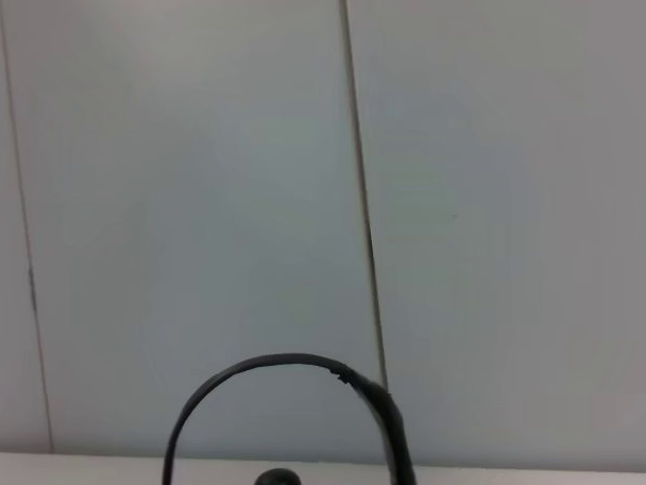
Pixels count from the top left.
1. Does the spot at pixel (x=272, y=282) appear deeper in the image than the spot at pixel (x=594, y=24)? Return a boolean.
true
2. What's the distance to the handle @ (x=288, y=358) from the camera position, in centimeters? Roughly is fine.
62 centimeters
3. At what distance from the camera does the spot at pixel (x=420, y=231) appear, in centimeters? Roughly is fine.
57 centimeters
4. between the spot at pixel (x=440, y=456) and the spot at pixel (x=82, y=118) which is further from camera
the spot at pixel (x=82, y=118)
